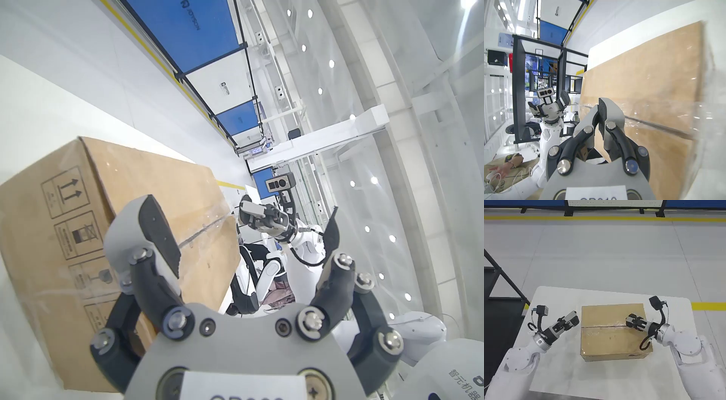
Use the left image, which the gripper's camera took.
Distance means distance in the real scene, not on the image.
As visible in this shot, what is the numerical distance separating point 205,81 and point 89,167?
3578 millimetres

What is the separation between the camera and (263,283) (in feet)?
6.54

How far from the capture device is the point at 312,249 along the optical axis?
0.46 metres

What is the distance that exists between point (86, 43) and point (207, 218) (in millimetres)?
1757

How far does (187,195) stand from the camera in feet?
0.93

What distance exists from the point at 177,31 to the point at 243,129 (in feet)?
10.96

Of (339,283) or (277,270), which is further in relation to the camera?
(277,270)

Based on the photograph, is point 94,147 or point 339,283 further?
point 94,147

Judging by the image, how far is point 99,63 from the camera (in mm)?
1226

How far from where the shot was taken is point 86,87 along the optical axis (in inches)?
42.23

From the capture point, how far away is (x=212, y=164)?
10.796 ft

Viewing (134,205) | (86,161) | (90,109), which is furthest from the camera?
(90,109)

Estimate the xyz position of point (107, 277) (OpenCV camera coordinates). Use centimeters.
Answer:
(-11.5, 6.4, 14.4)

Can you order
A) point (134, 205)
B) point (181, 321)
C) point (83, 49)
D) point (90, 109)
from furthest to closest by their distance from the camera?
1. point (83, 49)
2. point (90, 109)
3. point (134, 205)
4. point (181, 321)

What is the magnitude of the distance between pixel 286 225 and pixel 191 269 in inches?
8.74

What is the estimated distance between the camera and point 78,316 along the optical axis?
0.506ft

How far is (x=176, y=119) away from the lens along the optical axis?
2.33 meters

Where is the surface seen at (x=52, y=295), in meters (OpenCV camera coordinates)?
(-0.186, 0.091, 0.158)

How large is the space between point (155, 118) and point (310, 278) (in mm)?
2024

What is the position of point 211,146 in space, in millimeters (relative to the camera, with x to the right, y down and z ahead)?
(-694, -1060, 3569)

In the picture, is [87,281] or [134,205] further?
[87,281]

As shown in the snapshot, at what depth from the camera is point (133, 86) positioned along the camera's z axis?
5.174ft

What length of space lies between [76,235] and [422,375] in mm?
612
